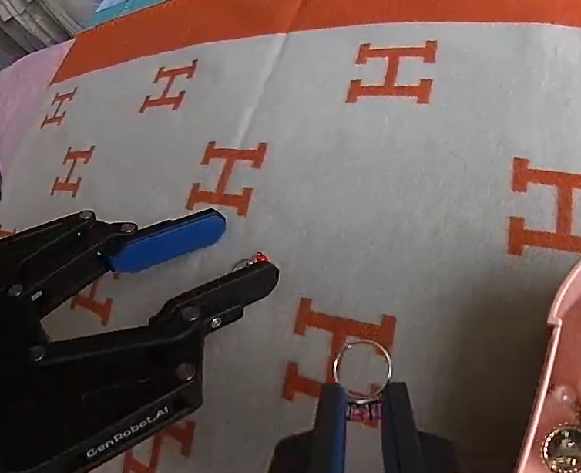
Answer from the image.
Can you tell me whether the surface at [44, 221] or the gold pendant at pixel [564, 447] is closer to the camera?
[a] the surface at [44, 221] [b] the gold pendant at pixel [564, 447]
[b] the gold pendant at pixel [564, 447]
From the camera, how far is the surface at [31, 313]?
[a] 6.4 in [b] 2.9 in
[a] 6.4 in
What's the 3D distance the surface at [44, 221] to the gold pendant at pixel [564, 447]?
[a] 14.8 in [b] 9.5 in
[a] 14.8 in
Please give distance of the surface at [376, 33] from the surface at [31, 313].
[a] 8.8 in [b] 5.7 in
[a] 8.8 in
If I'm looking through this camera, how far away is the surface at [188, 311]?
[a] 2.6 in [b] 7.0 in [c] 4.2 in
[b] 7.0 in
